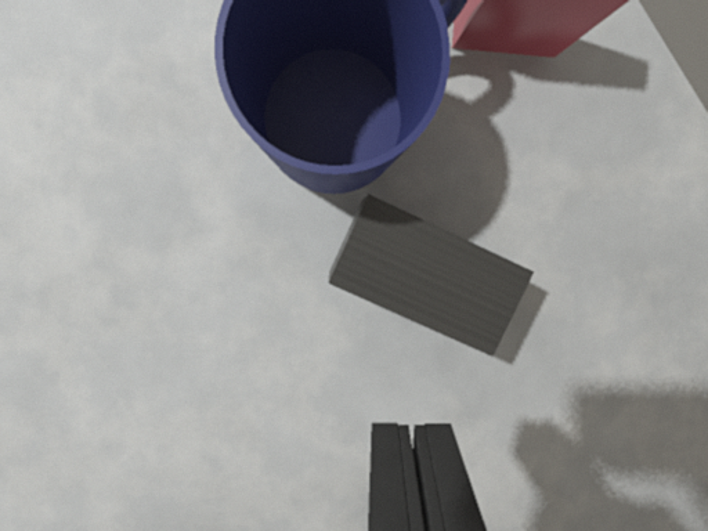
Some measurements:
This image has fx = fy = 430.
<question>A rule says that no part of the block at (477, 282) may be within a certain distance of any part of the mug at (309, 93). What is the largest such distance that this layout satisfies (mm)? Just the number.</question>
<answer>5</answer>
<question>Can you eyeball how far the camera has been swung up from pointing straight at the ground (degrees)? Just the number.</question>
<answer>6</answer>
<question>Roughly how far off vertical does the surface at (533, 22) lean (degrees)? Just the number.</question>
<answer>0</answer>
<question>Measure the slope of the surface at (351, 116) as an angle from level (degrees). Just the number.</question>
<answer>0</answer>
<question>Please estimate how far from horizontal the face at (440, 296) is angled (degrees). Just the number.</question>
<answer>0</answer>
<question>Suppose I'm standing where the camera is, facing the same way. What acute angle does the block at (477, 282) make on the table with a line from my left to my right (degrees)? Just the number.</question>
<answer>25</answer>
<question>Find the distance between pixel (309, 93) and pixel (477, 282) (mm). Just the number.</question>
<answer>119</answer>
